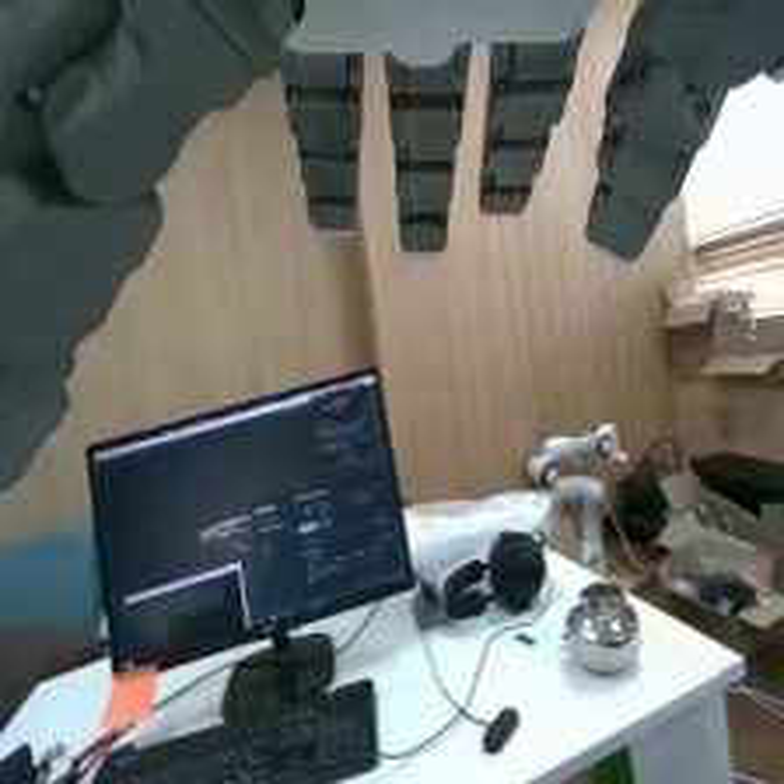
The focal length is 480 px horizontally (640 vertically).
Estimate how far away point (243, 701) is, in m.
0.825
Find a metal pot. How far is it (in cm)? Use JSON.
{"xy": [603, 631], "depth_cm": 73.8}
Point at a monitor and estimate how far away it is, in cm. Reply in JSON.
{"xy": [215, 533], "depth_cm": 86.1}
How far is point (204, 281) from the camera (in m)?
2.407
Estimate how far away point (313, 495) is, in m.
0.891
